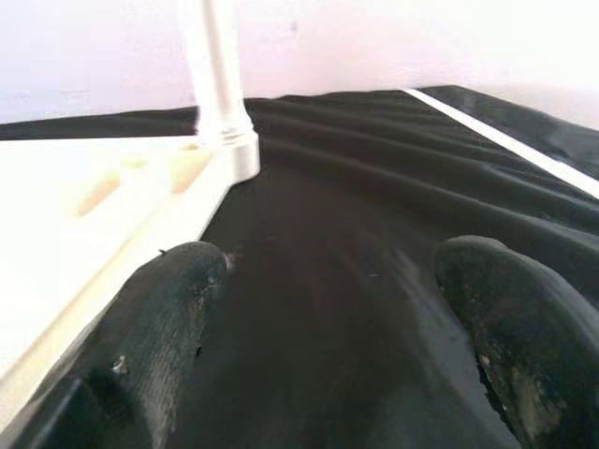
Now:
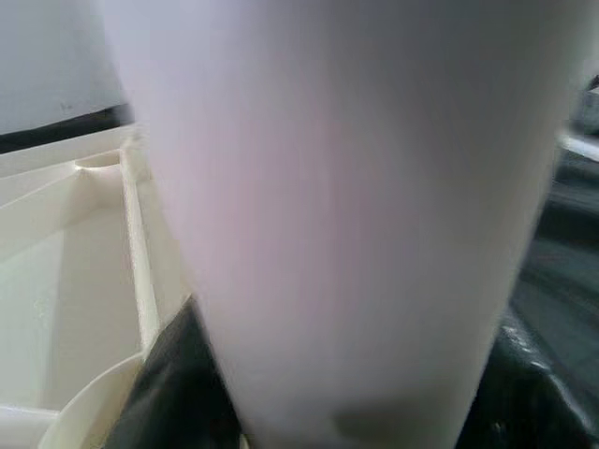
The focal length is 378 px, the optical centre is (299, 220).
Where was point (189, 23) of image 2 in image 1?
out of view
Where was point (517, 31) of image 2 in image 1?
out of view
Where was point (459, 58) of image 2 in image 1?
out of view
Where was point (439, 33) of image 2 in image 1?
out of view
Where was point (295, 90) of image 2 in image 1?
out of view
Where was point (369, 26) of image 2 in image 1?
out of view
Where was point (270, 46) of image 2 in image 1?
out of view
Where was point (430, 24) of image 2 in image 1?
out of view
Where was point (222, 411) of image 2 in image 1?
out of view
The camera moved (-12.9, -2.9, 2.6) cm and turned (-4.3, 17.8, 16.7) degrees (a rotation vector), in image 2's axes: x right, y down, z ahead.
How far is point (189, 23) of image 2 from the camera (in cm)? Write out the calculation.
In image 1: out of view, so can't triangulate
Depth ~ 4.5 cm
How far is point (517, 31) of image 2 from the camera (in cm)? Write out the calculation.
In image 1: out of view, so can't triangulate
Depth ~ 4.0 cm
